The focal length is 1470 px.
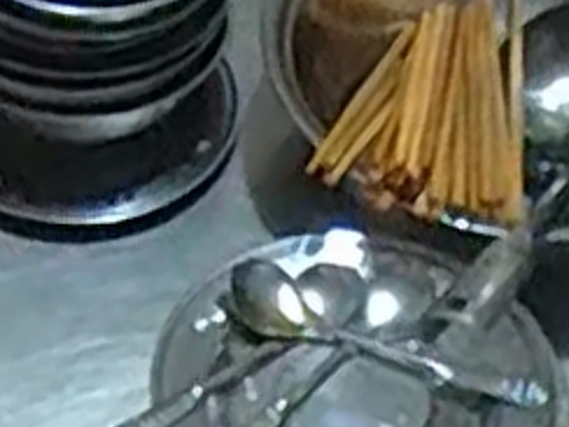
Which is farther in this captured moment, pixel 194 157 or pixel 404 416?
pixel 194 157

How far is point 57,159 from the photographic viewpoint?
2.725ft

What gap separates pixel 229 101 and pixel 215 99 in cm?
1.0

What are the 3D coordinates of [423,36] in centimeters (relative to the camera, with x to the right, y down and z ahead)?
(7.9, -10.2, 85.9)

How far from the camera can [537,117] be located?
2.844ft

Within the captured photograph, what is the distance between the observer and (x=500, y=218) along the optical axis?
723 mm

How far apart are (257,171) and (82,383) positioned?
0.789 ft

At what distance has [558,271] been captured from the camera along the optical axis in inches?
30.37

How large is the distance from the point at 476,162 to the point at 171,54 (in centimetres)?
17.1

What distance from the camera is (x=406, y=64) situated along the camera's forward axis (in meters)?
0.83

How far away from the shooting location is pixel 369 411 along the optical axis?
0.70 m

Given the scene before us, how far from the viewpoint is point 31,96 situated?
0.79m

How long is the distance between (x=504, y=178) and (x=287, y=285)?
0.406ft

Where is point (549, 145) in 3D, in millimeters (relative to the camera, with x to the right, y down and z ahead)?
(151, -39, 867)

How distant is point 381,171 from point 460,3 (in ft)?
0.72

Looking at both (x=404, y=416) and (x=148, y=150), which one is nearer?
(x=404, y=416)

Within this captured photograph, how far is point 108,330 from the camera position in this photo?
774mm

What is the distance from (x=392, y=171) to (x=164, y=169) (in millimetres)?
168

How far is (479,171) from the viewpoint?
752 mm

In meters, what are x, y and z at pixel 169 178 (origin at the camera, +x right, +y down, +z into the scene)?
(-0.066, -0.020, 0.836)
